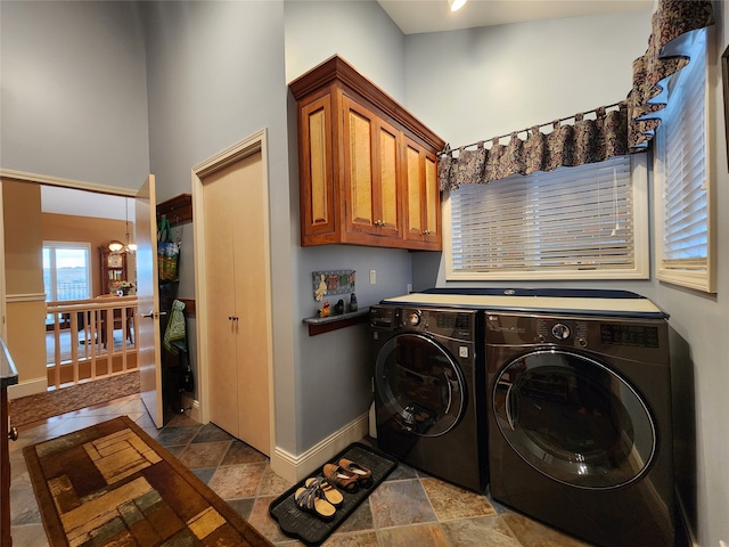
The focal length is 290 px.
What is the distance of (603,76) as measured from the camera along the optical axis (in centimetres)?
192

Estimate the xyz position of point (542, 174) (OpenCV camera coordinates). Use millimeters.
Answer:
(1287, -712, 2129)

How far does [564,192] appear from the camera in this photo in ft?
6.79

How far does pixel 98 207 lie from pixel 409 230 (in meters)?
7.60

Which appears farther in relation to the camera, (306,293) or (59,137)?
(59,137)

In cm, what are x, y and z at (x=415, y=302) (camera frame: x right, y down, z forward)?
(31, 18, 178)

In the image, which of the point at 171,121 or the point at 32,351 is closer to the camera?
the point at 171,121

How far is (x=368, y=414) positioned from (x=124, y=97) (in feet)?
12.1

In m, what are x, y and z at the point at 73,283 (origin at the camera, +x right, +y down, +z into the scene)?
(-7.22, 0.24, 7.31)

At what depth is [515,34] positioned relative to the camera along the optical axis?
218cm

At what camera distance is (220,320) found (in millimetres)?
2309

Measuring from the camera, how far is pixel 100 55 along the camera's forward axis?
274cm

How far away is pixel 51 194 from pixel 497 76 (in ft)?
23.3

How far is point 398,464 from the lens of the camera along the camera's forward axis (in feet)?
5.96

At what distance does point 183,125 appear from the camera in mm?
2480

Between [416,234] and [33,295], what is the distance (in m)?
4.26

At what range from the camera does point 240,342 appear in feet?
6.97

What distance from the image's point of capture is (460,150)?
2336 millimetres

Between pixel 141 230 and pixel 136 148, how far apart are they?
939mm

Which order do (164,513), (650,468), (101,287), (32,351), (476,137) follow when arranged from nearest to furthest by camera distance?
(650,468)
(164,513)
(476,137)
(32,351)
(101,287)

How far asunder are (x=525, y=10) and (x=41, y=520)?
4.17 metres

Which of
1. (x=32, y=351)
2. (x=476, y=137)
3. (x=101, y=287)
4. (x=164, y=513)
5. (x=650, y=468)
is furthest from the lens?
(x=101, y=287)

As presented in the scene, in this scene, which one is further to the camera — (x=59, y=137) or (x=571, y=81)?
(x=59, y=137)
